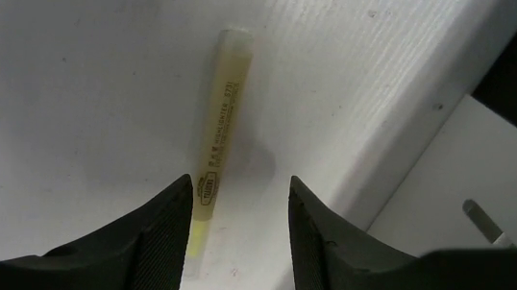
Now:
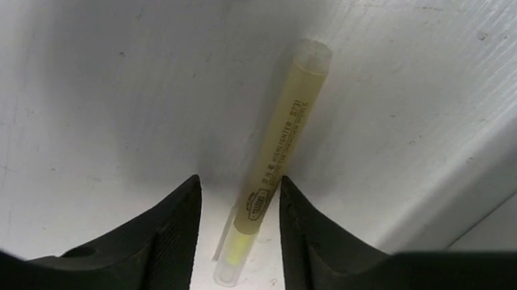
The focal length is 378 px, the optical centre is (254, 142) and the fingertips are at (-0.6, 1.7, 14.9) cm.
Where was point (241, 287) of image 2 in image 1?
[204, 282]
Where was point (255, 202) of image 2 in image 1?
[204, 186]
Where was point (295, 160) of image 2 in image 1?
[235, 140]
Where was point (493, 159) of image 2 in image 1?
[402, 120]
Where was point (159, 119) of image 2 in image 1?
[105, 120]
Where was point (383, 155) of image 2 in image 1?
[313, 127]
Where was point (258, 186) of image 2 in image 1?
[205, 170]
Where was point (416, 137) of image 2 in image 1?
[337, 108]
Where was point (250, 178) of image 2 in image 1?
[198, 164]
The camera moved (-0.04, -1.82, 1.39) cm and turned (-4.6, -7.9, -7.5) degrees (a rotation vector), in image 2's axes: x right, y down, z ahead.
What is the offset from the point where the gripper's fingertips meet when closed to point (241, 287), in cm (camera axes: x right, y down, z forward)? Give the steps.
Match in image 1: (204, 282)
Lens distortion: small
Corrected for the turn = (204, 282) rotated by (4.6, 7.9, 7.5) degrees = (242, 243)
Parallax in y = 243 - 287 = -44 px
Pixels from centre = 243 - 142 = 101 px
Depth = (focal length * move down - pixels from centre * move ahead) / parallax = (378 * (-1.82) - 101 * 1.39) / (-44) = (-687.96 - 140.39) / (-44) = -828.35 / (-44) = 18.8 cm
Right of the camera = (x - centre x) * depth / focal length = (241 - 254) * 18.8 / 378 = -0.6 cm
Down from the camera = (y - centre y) * depth / focal length = (287 - 142) * 18.8 / 378 = 7.2 cm
Offset = (right, down, depth) - fingertips = (-0.6, 7.2, 18.8) - (-0.6, 1.7, 14.9) = (0.0, 5.5, 3.9) cm
Would closing now pinch that exact spot? no
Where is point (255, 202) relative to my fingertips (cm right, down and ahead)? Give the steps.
Match in image 1: (204, 186)
Lens distortion: small
Corrected for the turn = (204, 186) rotated by (4.6, 7.9, 7.5) degrees = (253, 152)
Parallax in y = 152 - 202 = -50 px
Pixels from centre = 152 - 142 = 10 px
Depth = (focal length * move down - pixels from centre * move ahead) / parallax = (378 * (-1.82) - 10 * 1.39) / (-50) = (-687.96 - 13.9) / (-50) = -701.86 / (-50) = 14.0 cm
Right of the camera = (x - centre x) * depth / focal length = (255 - 254) * 14.0 / 378 = 0.0 cm
Down from the camera = (y - centre y) * depth / focal length = (202 - 142) * 14.0 / 378 = 2.2 cm
Offset = (right, down, depth) - fingertips = (0.0, 2.2, 14.0) - (-0.6, 1.7, 14.9) = (0.6, 0.5, -0.9) cm
Would closing now pinch that exact spot? yes
